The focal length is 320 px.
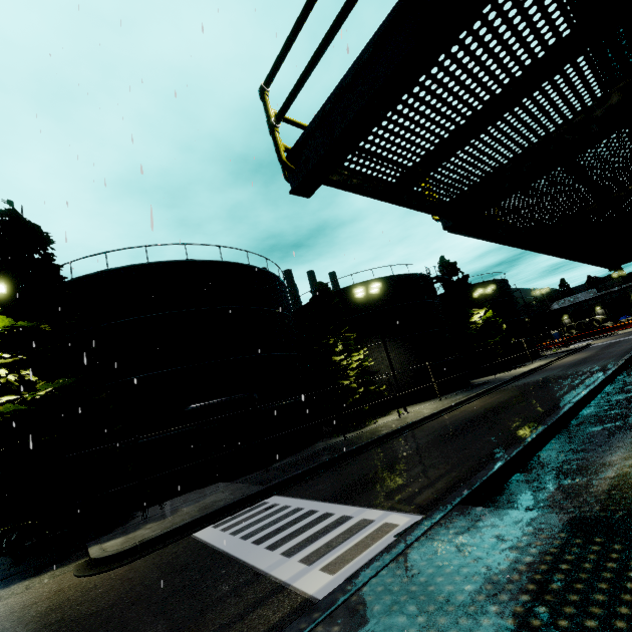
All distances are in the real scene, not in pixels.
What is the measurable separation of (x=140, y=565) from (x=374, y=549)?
6421 mm

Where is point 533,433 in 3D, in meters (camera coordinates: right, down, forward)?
(6.35, 3.45, 9.36)

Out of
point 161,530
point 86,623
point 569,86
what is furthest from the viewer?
point 161,530

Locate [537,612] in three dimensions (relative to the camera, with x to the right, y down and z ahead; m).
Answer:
(2.26, 3.03, 3.27)

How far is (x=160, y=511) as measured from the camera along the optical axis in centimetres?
1268

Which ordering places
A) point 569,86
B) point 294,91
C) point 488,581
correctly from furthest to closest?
point 488,581, point 569,86, point 294,91

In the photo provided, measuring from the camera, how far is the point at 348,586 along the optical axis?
14.8 feet

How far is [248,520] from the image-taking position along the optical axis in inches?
375

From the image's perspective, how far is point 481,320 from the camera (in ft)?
130

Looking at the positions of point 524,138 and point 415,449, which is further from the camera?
point 415,449

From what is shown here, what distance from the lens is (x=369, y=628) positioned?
3664 mm

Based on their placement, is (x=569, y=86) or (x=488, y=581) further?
(x=488, y=581)

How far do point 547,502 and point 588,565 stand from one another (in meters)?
3.06

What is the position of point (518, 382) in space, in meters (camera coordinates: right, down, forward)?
(15.66, 5.17, 24.81)

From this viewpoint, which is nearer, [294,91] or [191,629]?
[294,91]

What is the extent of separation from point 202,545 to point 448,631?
735 centimetres

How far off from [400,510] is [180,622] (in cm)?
469

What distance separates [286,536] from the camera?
760 cm

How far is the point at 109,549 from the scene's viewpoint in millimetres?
9434

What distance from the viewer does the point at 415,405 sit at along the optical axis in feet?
88.5

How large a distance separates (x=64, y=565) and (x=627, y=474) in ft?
48.4

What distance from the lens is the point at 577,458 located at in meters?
8.00

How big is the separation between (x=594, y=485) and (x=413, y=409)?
1871 cm
